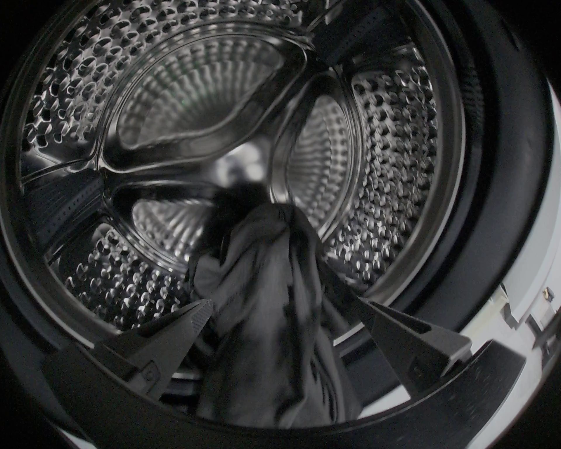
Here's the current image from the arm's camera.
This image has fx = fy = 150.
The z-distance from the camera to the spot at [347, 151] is 30.3 cm.
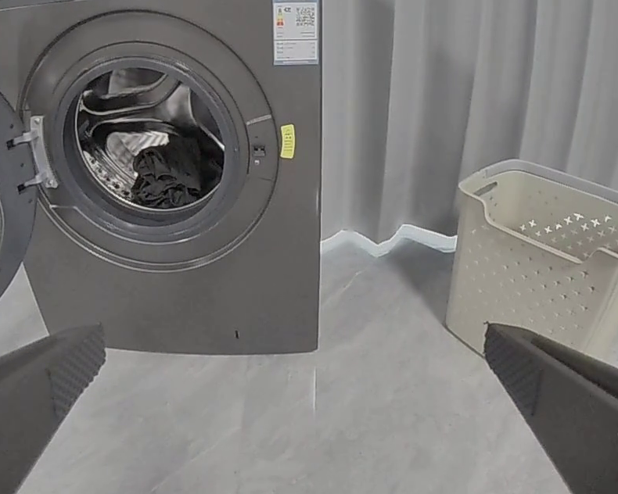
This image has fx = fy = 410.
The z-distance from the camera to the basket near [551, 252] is 65.1 cm.
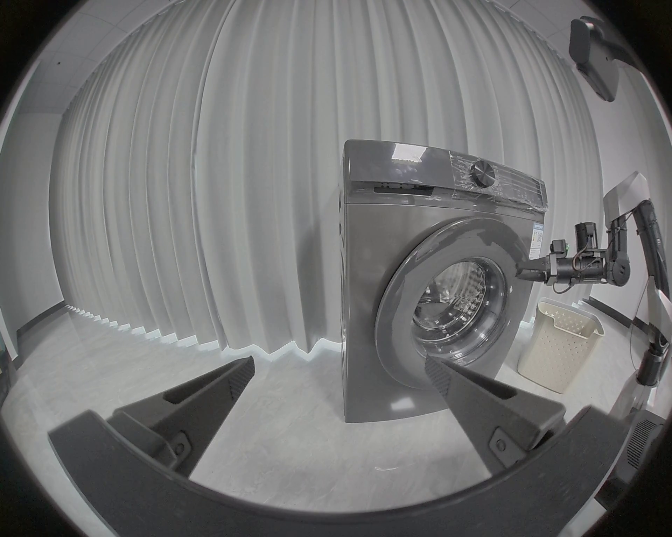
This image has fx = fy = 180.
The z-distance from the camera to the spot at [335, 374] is 77.9 cm.
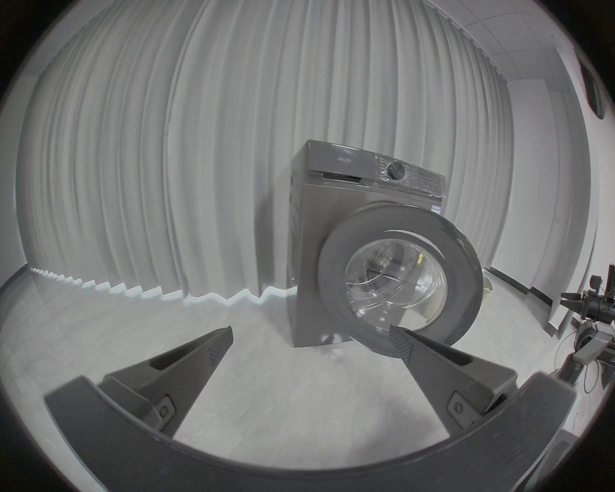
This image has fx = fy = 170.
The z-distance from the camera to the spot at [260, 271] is 97.6 cm.
